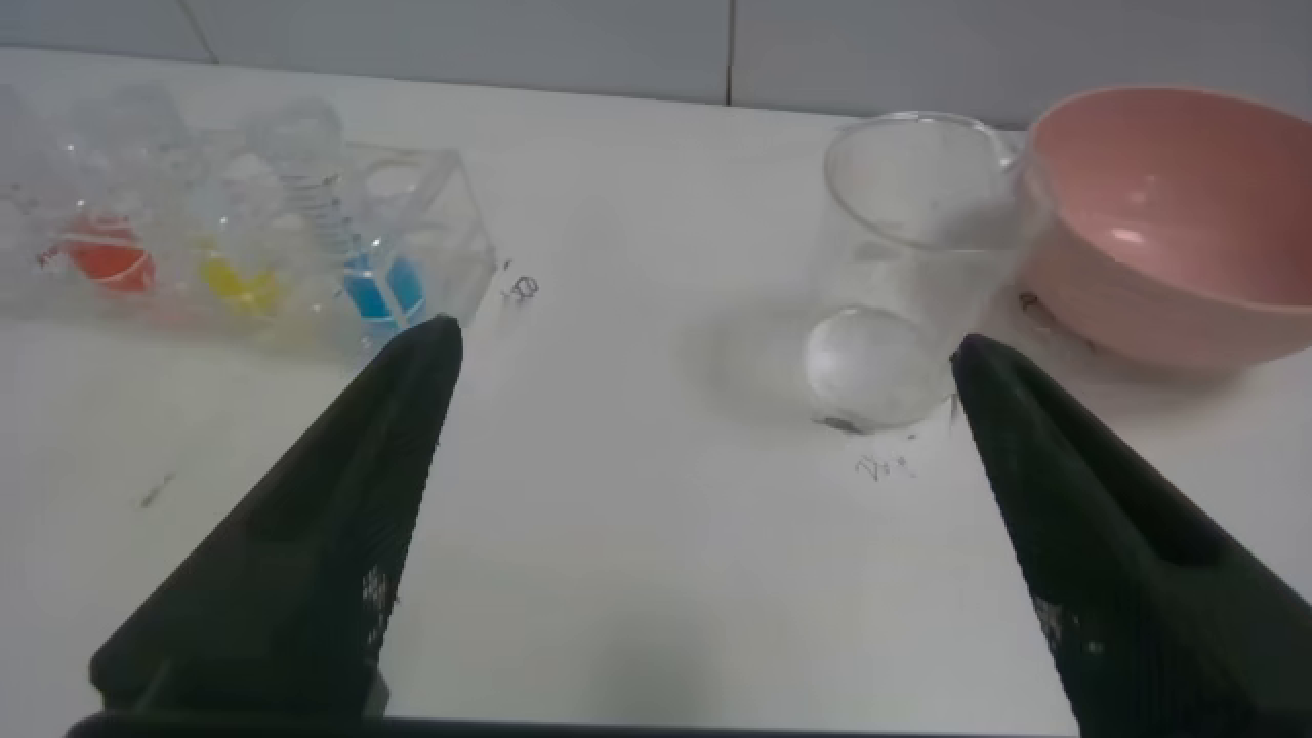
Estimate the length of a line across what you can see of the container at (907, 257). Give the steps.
Physical size ~ 12.7 cm
Edges: (902, 426), (937, 114)
Apparent size = sqrt((937 - 902)**2 + (426 - 114)**2) = 314 px
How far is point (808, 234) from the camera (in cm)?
37.0
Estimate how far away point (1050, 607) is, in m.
0.091
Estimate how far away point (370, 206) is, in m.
0.270
